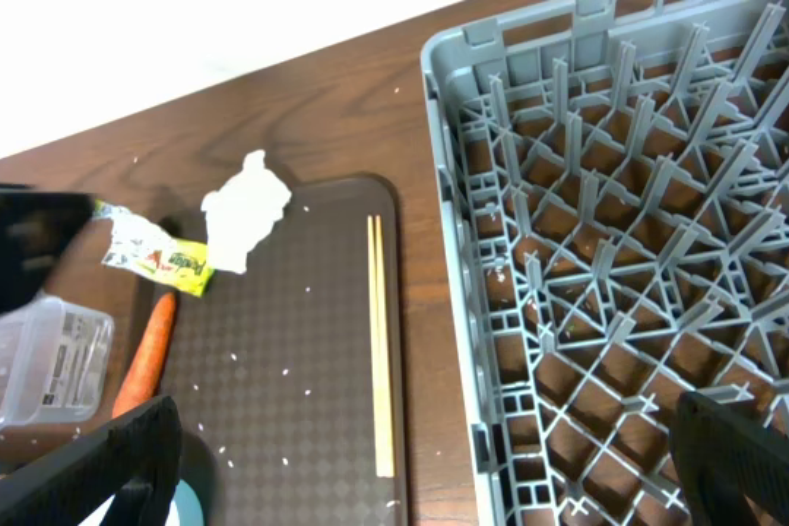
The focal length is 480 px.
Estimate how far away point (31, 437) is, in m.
0.501
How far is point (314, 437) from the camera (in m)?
0.422
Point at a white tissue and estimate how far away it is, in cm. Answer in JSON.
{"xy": [244, 206], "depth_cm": 49.6}
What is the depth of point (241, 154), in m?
0.554
